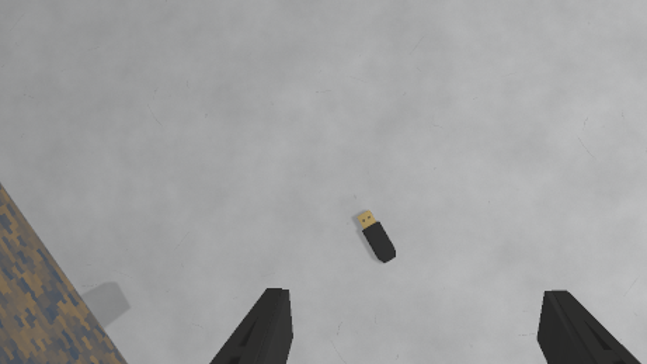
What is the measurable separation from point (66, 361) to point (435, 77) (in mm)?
1343

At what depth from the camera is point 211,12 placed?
0.441 metres

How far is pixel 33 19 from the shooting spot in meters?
0.473

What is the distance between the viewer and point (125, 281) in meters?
0.421

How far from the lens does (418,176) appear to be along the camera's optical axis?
38.6 cm

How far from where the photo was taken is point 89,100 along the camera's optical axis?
1.480ft

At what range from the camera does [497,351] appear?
356 mm

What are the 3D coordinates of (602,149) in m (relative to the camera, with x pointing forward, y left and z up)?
(0.361, -0.228, 0.027)

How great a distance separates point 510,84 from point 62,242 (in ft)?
1.351

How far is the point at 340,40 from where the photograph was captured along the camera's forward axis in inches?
16.35

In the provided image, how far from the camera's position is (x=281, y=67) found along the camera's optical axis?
0.422m

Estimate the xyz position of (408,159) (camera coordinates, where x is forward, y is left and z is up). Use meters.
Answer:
(0.390, -0.073, 0.019)

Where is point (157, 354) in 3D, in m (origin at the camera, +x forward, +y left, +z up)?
(0.407, 0.139, -0.147)

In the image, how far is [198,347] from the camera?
40.2 centimetres
